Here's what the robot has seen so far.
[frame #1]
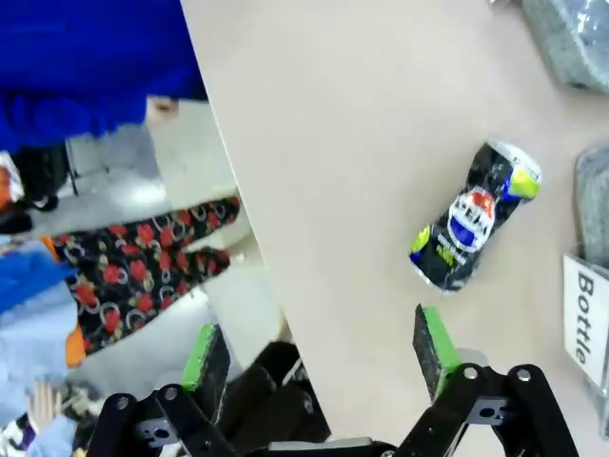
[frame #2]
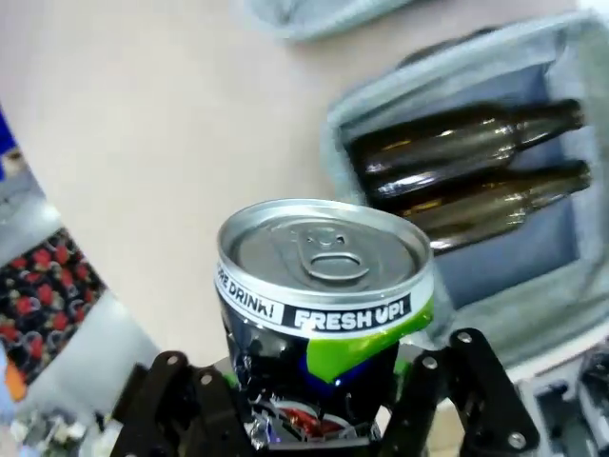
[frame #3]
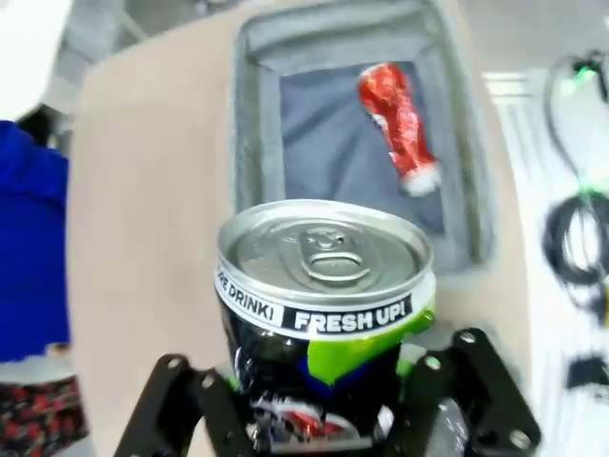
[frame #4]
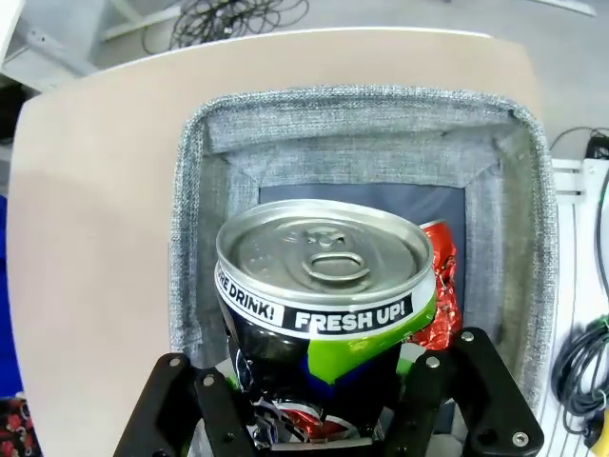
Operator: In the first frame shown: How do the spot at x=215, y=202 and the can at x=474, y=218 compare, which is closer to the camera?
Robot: the can at x=474, y=218
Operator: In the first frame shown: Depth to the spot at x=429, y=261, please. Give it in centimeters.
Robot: 26.7 cm
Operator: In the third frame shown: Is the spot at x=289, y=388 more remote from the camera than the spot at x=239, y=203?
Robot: no
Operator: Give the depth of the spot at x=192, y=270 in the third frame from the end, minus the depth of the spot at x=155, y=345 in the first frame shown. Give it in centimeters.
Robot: -166.9 cm
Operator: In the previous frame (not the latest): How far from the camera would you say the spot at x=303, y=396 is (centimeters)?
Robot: 9.6 cm
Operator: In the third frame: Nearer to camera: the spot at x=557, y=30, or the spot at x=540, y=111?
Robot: the spot at x=540, y=111
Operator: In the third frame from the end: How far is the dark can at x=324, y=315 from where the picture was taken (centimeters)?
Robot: 8.3 cm
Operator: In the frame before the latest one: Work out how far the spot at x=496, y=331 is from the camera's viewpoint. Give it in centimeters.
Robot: 31.3 cm
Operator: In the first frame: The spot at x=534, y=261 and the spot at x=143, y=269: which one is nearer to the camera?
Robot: the spot at x=534, y=261
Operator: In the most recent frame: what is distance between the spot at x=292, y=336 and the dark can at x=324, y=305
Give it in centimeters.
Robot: 1.2 cm
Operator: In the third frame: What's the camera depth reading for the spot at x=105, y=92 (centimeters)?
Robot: 45.5 cm
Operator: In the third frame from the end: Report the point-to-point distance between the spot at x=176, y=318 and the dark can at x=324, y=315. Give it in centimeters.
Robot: 36.9 cm
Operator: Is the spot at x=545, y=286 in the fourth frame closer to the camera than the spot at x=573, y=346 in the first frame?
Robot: yes
